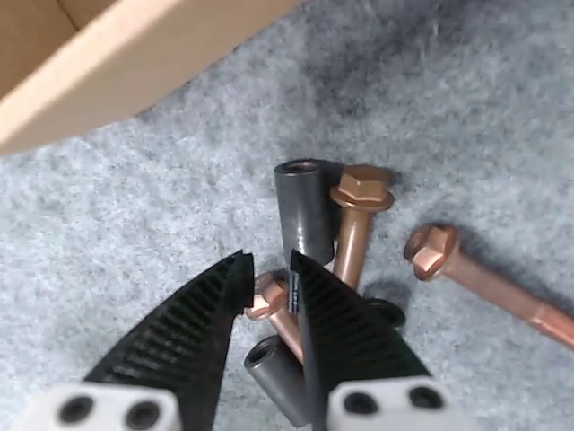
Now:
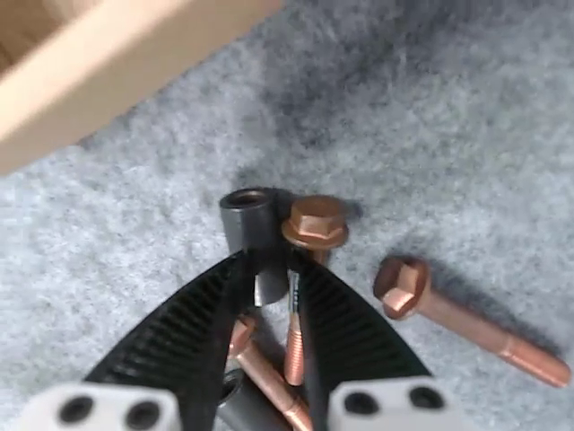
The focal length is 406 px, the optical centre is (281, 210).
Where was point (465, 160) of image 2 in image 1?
[496, 126]
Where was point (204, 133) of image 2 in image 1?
[249, 104]
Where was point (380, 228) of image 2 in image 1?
[412, 195]
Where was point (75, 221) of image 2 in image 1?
[131, 189]
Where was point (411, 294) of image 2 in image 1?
[440, 253]
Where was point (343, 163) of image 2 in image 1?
[377, 131]
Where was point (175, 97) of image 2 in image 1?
[225, 71]
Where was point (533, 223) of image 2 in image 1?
[563, 188]
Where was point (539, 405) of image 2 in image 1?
[572, 381]
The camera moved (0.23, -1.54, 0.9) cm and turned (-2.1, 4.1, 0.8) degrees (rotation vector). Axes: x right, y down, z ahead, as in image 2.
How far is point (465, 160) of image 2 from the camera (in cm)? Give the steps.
Same point in image 1: (496, 126)
Lens distortion: small
With the camera's turn undone = (496, 126) rotated by (2.1, -4.1, -0.8) degrees = (460, 111)
Parallax in y = 111 − 160 = -49 px
Pixels from centre = 111 − 210 = -99 px
Depth = (focal length × move down − pixels from centre × move ahead) ÷ parallax = (406 × (-1.54) − (-99) × 0.9) ÷ (-49) = (-625.24 − (-89.1)) ÷ (-49) = -536.14 ÷ (-49) = 10.9 cm
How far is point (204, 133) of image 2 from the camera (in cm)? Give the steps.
Same point in image 1: (249, 104)
Lens distortion: small
With the camera's turn undone = (249, 104) rotated by (2.1, -4.1, -0.8) degrees = (217, 88)
Parallax in y = 88 − 133 = -45 px
Pixels from centre = 88 − 210 = -122 px
Depth = (focal length × move down − pixels from centre × move ahead) ÷ parallax = (406 × (-1.54) − (-122) × 0.9) ÷ (-45) = (-625.24 − (-109.8)) ÷ (-45) = -515.44 ÷ (-45) = 11.5 cm
